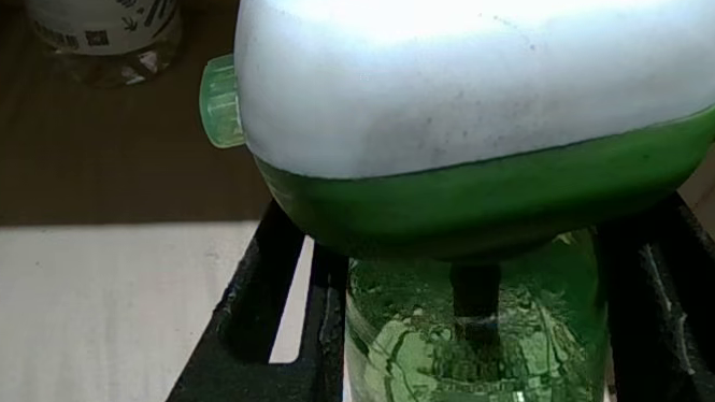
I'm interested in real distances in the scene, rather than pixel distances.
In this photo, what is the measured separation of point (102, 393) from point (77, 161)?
0.111 metres

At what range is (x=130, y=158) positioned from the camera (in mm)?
319

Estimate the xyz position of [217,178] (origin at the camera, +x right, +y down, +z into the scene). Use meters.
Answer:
(-0.062, -0.010, 0.315)

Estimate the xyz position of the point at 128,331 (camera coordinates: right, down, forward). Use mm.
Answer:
(-85, 49, 268)

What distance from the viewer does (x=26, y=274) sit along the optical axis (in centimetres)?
27.9

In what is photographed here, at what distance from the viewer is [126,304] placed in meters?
0.274

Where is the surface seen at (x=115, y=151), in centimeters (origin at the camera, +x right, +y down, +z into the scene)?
(-10.8, -2.3, 32.1)

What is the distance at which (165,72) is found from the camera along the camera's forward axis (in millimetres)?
355

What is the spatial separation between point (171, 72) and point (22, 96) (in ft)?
0.224

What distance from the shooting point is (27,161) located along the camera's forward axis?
12.36 inches

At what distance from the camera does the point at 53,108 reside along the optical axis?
1.097 feet

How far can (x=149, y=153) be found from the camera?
322 millimetres

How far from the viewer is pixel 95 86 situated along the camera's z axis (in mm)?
344

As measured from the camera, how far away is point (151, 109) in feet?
1.113

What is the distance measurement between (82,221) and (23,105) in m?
0.077
